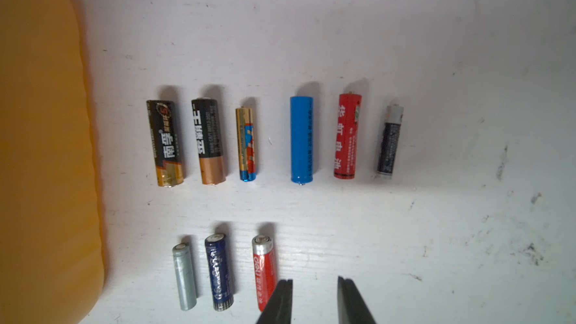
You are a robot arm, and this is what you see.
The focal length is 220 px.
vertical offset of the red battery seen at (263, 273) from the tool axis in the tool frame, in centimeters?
down by 3.4
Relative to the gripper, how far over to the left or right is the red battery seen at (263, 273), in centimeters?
left by 3.1
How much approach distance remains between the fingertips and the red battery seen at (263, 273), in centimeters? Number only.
3.6
